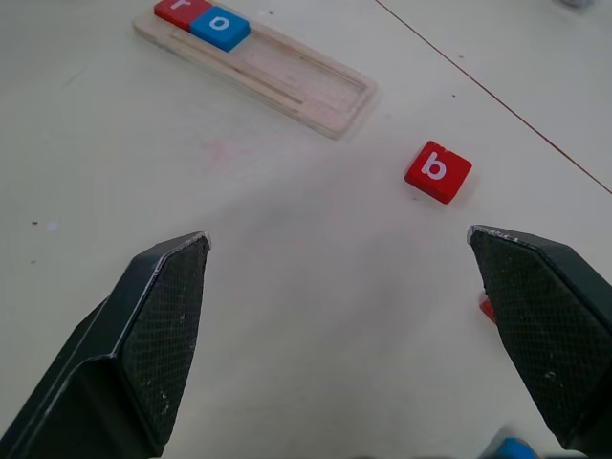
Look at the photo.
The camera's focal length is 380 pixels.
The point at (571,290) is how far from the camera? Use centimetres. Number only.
6.5
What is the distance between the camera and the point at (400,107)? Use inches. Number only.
10.0
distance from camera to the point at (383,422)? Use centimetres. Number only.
14.5
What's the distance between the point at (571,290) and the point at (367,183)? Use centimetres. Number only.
16.0
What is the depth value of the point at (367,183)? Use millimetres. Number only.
220
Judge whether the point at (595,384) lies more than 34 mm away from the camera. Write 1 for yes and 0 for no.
1
